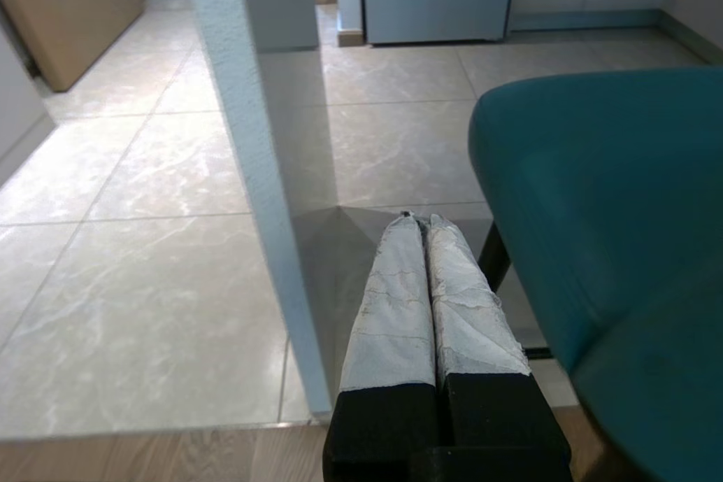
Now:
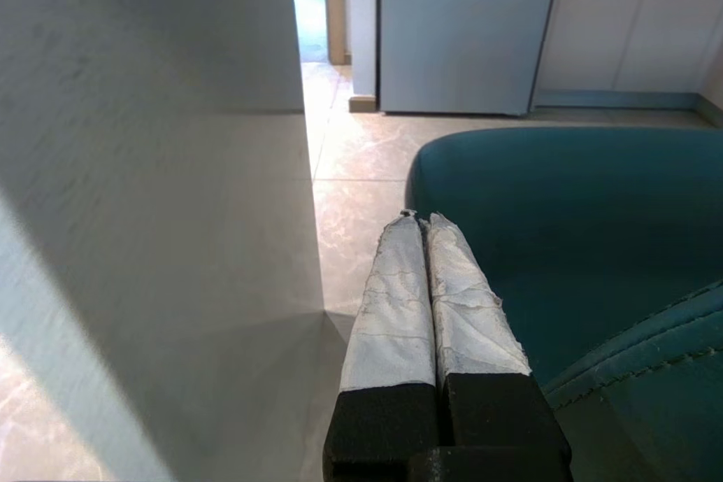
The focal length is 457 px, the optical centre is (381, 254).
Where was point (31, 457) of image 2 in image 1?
[122, 321]
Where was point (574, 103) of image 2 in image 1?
[548, 26]
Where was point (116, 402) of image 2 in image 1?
[271, 151]
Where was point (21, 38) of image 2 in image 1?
out of view
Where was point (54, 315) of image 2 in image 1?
[253, 83]
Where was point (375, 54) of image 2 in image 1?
out of view
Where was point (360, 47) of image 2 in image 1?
out of view
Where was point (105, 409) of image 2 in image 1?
[265, 157]
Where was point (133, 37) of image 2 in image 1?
out of view
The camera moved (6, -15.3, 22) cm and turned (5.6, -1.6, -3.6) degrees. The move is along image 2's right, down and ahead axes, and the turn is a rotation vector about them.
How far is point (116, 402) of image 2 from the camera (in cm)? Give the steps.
In image 1: (271, 151)
Lens distortion: small
With the camera's turn undone = (271, 151) rotated by (-5.6, 1.6, 3.6) degrees = (291, 191)
Shift in y = 191 - 402 = -211 px
Pixels from centre = 191 - 254 = -63 px
Depth = (focal length · move down - pixels from centre · move ahead) / shift = (457 · (-15.3) - (-63) · 22) / (-211) = (-6992.1 - (-1386)) / (-211) = -5606.1 / (-211) = 26.6 cm
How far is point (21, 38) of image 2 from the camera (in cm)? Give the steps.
In image 1: out of view, so can't triangulate
Depth by eye ≈ 17.6 cm
